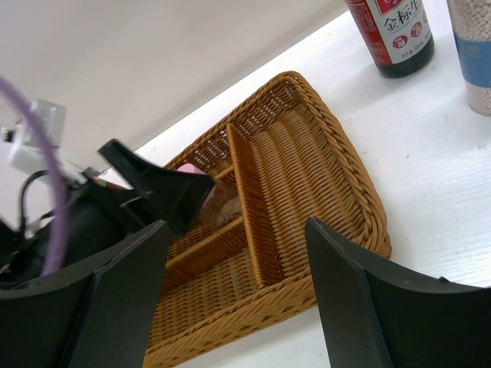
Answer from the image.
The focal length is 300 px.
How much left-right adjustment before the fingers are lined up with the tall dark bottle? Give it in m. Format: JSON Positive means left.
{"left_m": -0.157}
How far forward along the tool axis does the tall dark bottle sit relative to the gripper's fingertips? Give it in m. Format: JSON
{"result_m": 0.241}
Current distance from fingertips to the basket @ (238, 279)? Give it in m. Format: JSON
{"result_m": 0.230}
